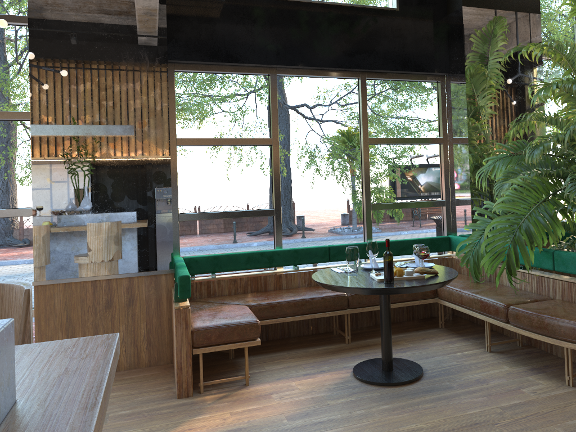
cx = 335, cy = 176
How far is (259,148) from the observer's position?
4.93m

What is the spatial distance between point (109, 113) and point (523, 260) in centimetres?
369

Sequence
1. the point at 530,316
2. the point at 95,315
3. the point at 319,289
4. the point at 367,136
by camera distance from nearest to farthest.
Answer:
the point at 530,316, the point at 95,315, the point at 319,289, the point at 367,136

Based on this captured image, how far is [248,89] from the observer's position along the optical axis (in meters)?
4.91

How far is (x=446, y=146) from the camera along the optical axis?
5584 mm

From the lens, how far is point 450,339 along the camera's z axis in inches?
178

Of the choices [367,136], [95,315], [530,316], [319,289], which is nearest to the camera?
[530,316]

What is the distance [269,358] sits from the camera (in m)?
4.21

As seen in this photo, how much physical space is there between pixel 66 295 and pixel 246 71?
8.19 ft

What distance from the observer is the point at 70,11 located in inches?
158

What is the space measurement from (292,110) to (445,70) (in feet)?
5.82

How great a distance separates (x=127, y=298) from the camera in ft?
13.4

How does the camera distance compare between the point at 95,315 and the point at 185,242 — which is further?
the point at 185,242

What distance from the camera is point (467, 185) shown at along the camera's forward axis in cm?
527

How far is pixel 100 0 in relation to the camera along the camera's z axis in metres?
4.08

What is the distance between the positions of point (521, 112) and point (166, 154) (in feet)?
12.2

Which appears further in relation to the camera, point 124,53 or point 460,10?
point 460,10

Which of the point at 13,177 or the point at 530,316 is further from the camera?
the point at 13,177

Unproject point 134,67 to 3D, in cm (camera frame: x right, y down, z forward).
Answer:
(-167, -90, 415)

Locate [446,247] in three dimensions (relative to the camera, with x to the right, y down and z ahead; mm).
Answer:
(1192, 765, 5371)

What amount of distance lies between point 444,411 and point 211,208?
2.74m

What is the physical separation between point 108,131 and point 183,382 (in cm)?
206

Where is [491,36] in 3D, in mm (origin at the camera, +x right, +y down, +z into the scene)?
(1674, -1505, 5376)
